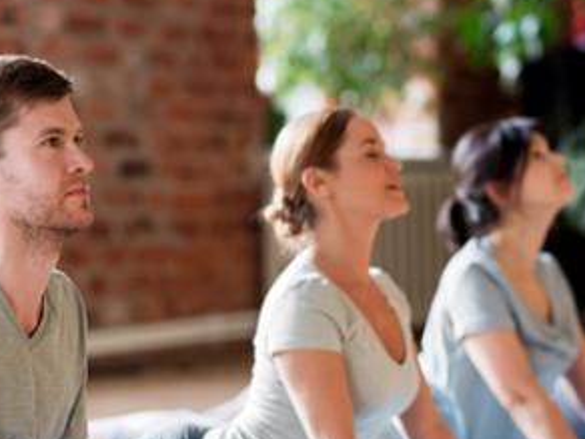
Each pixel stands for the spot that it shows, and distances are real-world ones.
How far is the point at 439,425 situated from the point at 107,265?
3.79 m

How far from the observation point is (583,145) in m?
8.59

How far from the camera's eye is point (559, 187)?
14.2ft

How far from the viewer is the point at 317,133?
360 cm

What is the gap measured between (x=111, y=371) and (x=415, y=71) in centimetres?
191

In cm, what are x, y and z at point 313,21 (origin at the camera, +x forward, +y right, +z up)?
(830, 8, 71)

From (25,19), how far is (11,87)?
429cm

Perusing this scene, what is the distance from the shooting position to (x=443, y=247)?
29.2ft

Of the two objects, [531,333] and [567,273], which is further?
[567,273]

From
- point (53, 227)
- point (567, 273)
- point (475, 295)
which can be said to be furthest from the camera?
point (567, 273)

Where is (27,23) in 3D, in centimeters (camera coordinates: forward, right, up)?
(701, -80, 59)

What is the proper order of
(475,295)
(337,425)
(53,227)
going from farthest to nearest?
1. (475,295)
2. (337,425)
3. (53,227)

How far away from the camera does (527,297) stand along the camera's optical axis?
4357 mm

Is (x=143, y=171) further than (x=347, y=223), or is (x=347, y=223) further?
(x=143, y=171)

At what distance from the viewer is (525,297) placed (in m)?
4.35

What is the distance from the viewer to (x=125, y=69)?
7.43 m

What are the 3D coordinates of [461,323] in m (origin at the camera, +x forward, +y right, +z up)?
(4.28, 0.31, -0.19)

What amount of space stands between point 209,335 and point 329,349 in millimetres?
4432

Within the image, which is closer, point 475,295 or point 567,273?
point 475,295

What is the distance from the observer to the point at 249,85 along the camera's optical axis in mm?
8047

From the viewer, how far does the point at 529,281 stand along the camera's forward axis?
4.39m

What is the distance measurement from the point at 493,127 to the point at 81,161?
1.73 meters

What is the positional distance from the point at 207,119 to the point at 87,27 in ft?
2.48
